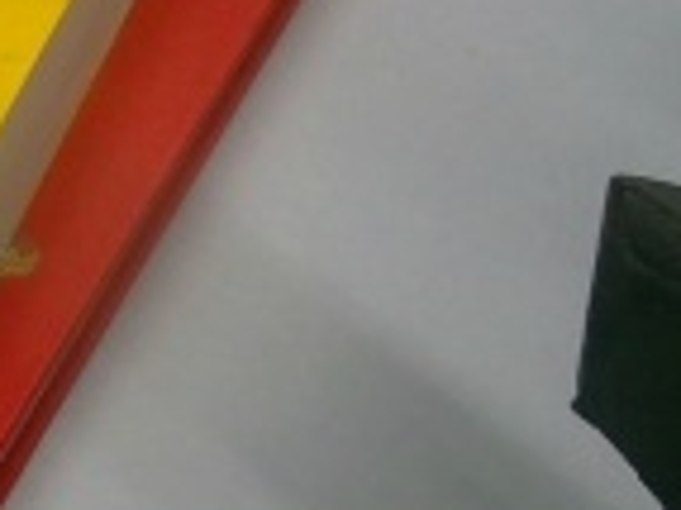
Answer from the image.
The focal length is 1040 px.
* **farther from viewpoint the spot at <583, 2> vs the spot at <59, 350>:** The spot at <583, 2>
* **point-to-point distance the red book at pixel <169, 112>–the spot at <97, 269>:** 2.9 centimetres
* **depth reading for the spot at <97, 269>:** 15.3 centimetres
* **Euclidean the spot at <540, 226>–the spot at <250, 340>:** 4.5 centimetres
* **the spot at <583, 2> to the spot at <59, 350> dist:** 10.0 centimetres
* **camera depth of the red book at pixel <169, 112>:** 16.4 centimetres
